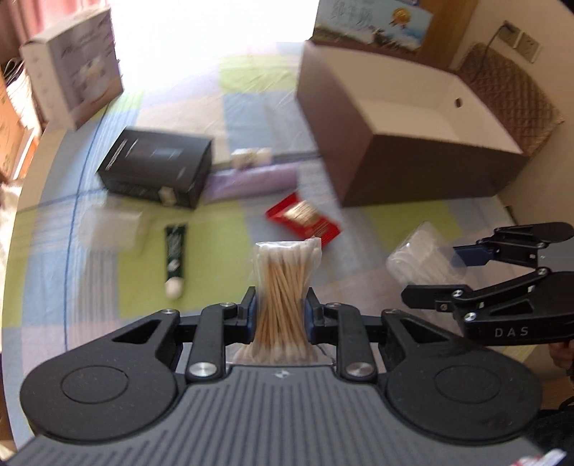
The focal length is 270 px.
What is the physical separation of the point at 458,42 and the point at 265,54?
2.611 feet

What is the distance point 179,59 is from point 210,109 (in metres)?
0.233

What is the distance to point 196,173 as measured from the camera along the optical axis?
26.5cm

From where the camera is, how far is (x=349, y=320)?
8.9 centimetres

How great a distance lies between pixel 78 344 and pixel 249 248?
8.31 inches

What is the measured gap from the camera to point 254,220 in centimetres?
29.4

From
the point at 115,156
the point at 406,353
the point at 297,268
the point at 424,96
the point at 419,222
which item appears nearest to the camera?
the point at 406,353

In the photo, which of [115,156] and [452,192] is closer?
[115,156]

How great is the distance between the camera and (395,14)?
1.421ft

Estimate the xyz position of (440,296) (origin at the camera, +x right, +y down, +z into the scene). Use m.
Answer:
(0.105, 0.045, 0.153)

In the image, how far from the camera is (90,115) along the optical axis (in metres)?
0.346

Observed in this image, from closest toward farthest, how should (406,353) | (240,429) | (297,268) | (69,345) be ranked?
(240,429) → (406,353) → (297,268) → (69,345)

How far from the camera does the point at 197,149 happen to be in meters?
0.279

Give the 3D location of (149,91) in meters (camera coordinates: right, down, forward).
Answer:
(-0.245, -0.252, 0.401)

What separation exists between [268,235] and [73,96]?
38.6 cm

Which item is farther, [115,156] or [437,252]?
[115,156]

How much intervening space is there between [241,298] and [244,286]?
1.3 centimetres

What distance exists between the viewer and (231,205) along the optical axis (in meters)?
0.300

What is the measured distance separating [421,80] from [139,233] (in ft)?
1.781

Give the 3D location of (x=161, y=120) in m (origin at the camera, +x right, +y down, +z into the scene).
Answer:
(-0.188, -0.168, 0.362)

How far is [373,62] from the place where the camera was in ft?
1.240

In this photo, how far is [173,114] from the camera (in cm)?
37.2
